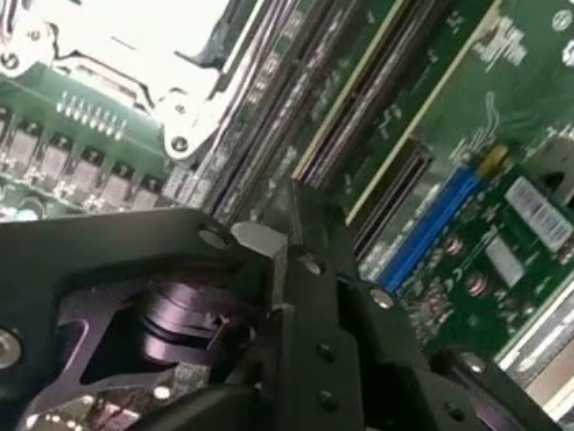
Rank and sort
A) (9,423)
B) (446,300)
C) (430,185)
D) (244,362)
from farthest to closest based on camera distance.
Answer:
(430,185) > (446,300) > (244,362) > (9,423)

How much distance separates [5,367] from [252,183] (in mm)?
150

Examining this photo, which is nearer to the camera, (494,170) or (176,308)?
(176,308)

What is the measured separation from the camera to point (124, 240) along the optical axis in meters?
0.10

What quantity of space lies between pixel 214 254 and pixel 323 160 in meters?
0.10

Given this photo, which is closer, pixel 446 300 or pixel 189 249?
pixel 189 249

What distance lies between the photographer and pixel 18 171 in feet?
0.68

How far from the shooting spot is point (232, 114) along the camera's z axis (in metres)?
0.20

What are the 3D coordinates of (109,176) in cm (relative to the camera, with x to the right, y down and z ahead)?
(-5.6, -1.2, 20.6)

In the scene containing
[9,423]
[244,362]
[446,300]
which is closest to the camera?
[9,423]

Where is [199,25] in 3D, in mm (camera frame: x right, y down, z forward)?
(-25, -53, 187)

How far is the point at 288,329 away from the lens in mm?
96

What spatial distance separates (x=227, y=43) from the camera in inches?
7.52

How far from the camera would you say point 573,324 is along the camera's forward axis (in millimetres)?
161

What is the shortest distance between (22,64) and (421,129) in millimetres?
124

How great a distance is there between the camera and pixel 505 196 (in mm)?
190

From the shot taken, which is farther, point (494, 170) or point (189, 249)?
point (494, 170)

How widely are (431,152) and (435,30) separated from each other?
3.9 cm

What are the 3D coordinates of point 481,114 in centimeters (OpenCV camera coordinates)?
(6.1, -3.2, 20.9)

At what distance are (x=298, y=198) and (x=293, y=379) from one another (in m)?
0.08

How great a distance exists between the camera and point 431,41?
0.618 ft

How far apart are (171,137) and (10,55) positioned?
0.174 feet

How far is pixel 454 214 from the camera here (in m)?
0.21
